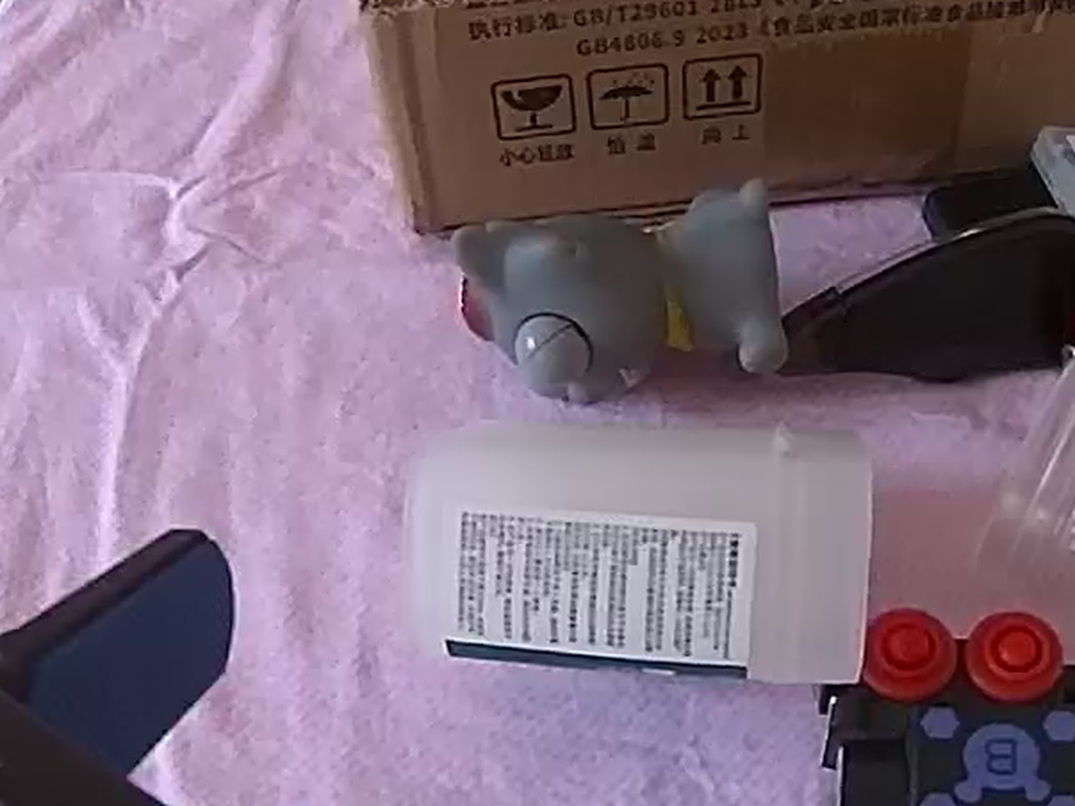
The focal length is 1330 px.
To reach the white bottle, the cardboard box at (x=828, y=32) would have to move horizontally in the image, toward the left.
Relative to the pink cloth at (x=150, y=318), the cardboard box at (x=828, y=32) is on the right in the image.
Vertical direction in the photo, the pink cloth at (x=150, y=318) to the white bottle: down.
Toward the cardboard box at (x=828, y=32), the white bottle must move in the image in this vertical direction: up.
toward the pink cloth at (x=150, y=318), the camera-relative depth direction for the white bottle: farther
